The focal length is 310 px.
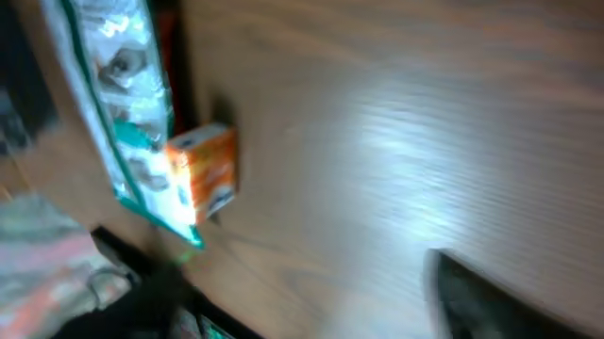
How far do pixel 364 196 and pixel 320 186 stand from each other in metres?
0.035

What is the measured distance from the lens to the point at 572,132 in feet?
0.437

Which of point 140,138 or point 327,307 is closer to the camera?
point 140,138

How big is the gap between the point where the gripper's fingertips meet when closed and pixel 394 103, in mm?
116

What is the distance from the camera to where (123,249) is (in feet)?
1.832

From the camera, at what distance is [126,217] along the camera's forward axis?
491 mm

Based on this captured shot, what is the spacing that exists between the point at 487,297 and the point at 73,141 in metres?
0.563

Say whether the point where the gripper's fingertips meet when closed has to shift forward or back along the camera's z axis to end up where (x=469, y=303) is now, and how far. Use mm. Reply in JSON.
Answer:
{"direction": "back", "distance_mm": 25}

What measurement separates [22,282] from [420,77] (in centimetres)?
116.8

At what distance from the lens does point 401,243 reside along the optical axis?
212mm

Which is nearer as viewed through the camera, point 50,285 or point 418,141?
point 418,141

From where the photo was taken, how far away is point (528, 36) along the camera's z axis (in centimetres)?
12.7

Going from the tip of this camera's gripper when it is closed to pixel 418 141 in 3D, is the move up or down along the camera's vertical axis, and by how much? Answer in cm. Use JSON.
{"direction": "up", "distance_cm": 5.0}

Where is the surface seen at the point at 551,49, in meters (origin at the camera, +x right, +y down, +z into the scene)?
(0.104, -0.049, 0.124)

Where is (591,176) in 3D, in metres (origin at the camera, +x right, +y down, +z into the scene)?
(0.132, 0.004, 0.137)

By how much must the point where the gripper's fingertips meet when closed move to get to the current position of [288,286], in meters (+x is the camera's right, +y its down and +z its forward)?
(-0.011, 0.089, 0.225)

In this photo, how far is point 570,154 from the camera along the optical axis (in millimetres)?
137

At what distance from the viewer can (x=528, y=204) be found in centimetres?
15.6

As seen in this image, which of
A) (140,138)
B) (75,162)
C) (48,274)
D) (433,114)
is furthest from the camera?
(48,274)

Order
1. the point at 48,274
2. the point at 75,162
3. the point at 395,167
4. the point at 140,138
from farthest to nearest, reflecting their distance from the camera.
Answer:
the point at 48,274
the point at 75,162
the point at 140,138
the point at 395,167

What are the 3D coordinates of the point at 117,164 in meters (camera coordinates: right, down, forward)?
(-0.182, -0.004, 0.304)

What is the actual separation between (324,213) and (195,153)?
4.29 inches

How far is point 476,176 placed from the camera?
0.538 ft

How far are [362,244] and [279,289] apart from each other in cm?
14.1

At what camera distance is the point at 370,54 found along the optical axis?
165 mm

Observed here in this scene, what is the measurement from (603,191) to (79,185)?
0.680m
